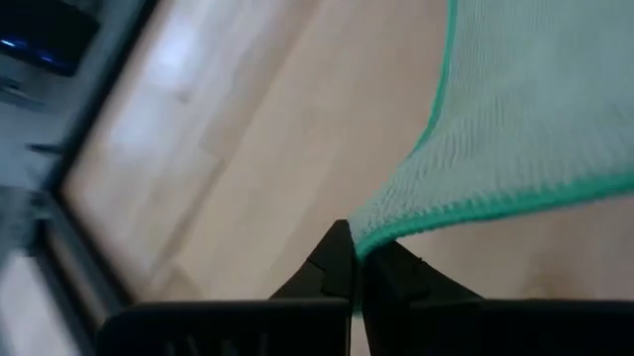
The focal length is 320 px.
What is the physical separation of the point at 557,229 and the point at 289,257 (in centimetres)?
17.2

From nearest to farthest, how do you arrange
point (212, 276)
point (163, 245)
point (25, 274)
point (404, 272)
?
point (404, 272) → point (212, 276) → point (163, 245) → point (25, 274)

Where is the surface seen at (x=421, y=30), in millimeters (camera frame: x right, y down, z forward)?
(74, -110, 231)

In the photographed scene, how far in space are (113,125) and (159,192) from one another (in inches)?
5.50

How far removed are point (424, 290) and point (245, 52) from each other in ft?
1.004

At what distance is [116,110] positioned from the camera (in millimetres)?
402

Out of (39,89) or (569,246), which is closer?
(569,246)

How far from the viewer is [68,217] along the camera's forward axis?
381 mm

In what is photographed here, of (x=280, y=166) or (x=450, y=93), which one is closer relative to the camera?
(x=450, y=93)

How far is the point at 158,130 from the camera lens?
353 mm

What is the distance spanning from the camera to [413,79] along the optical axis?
0.227 meters

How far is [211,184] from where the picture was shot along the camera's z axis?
0.300 meters

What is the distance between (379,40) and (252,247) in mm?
193

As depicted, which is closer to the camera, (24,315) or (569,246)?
(569,246)

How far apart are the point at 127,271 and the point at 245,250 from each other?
0.520ft

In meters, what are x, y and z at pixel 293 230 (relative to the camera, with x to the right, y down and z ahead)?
(-0.020, 0.038, 0.248)

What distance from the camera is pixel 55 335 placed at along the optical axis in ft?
1.210

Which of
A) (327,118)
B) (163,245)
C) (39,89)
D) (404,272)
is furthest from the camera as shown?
(39,89)

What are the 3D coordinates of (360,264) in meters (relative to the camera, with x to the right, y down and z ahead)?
(0.011, 0.022, 0.086)

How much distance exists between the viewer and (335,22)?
10.56 inches

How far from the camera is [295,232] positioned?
0.811ft

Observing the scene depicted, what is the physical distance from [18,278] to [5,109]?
10.428 feet

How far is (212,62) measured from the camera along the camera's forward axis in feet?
1.090
